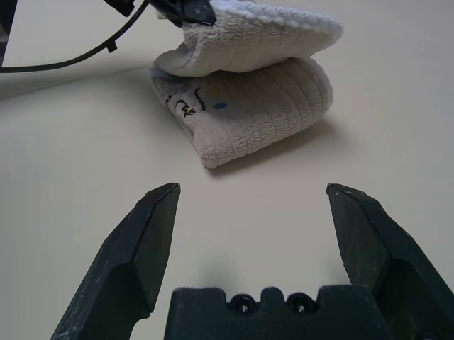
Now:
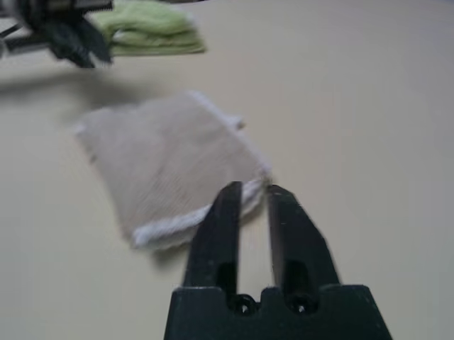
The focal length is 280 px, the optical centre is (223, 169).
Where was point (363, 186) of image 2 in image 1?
[430, 142]
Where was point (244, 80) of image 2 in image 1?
hidden
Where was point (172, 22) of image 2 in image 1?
out of view
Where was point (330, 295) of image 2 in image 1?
on the gripper
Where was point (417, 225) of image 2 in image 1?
out of view
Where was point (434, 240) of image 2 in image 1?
out of view
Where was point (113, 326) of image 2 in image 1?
[192, 252]
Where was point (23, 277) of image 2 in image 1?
[102, 206]
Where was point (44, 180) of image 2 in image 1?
[109, 124]
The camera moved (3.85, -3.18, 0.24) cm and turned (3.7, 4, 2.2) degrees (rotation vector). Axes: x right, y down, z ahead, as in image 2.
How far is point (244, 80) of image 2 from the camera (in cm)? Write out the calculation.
Same point in image 1: hidden, so can't triangulate
Depth by eye: about 42.7 cm
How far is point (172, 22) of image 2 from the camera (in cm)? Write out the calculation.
Same point in image 1: out of view, so can't triangulate
Depth by eye: about 47.7 cm
